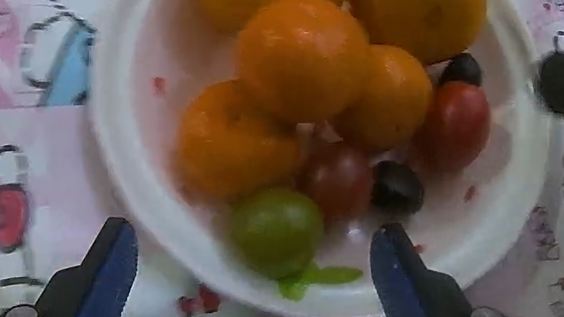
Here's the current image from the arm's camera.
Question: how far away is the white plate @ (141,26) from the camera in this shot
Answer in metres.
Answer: 0.180 m.

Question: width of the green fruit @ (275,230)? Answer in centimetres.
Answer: 3.3 cm.

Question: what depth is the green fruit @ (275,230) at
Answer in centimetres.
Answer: 14.4 cm.

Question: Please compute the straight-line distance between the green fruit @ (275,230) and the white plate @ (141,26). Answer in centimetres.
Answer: 9.8 cm.

